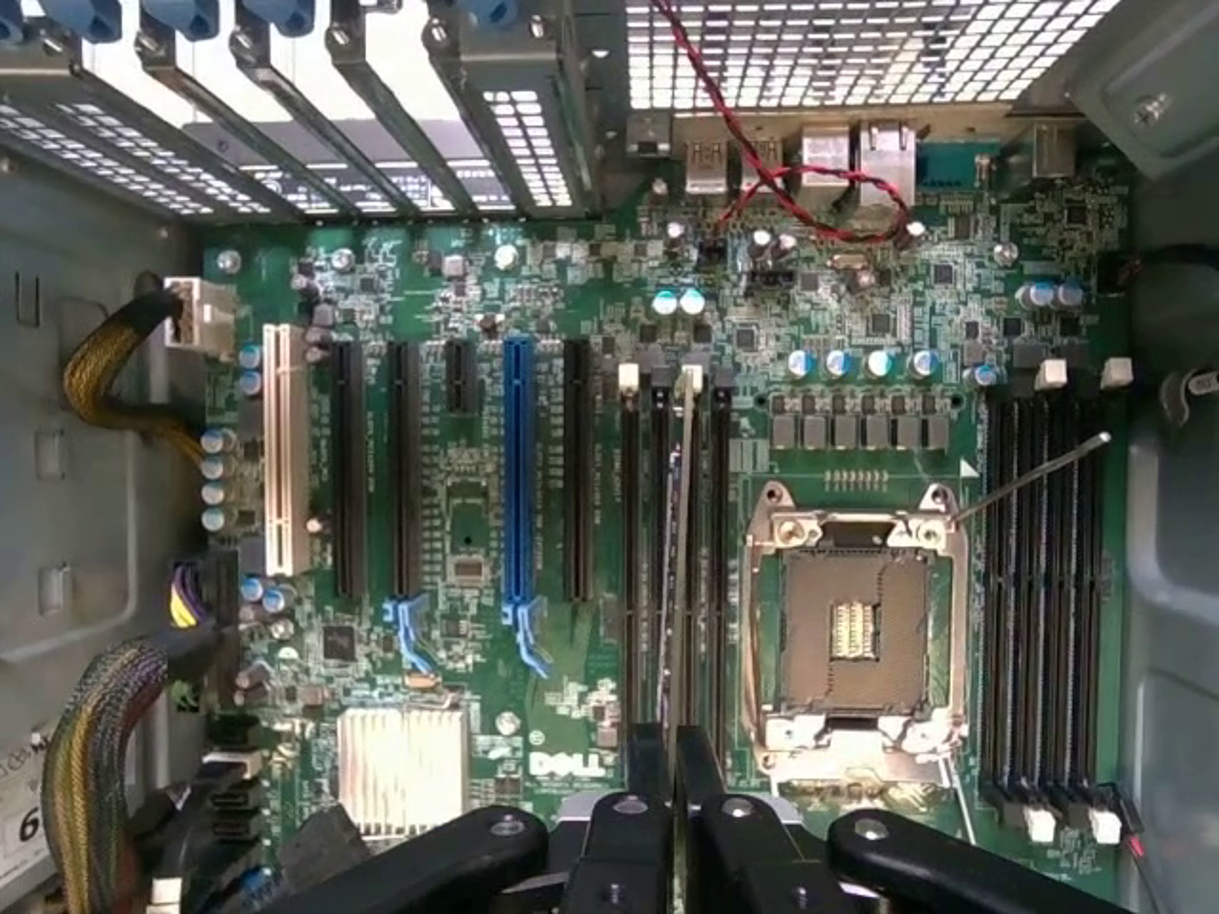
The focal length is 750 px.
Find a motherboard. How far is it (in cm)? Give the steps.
Location: (553, 486)
Edges: (204, 497), (1122, 522)
Size in pixels = √((1122 - 204)² + (522 - 497)²) = 918 px
Actual size ≈ 31.9 cm
Distance = focal length × actual size / size in pixels = 750 × 31.9 / 918 = 26.1 cm
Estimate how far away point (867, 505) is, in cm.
26.0
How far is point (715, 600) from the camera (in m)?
0.262
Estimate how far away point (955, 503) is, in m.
0.257
